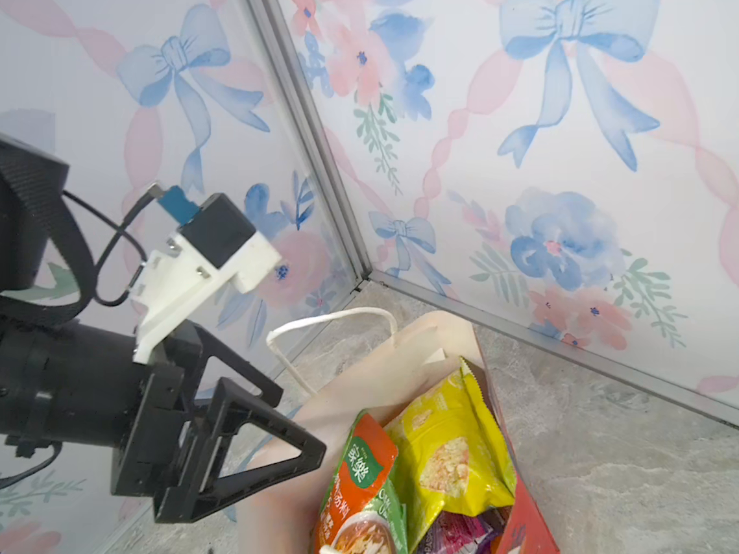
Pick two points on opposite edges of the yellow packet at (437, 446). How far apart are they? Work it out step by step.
Physical size ≈ 9.5 cm
Edge pixels: (417, 398), (466, 515)
Size in pixels = √((466 - 417)² + (515 - 398)²) = 127 px
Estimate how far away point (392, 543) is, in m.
0.283
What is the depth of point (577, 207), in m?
0.500
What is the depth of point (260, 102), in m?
0.618
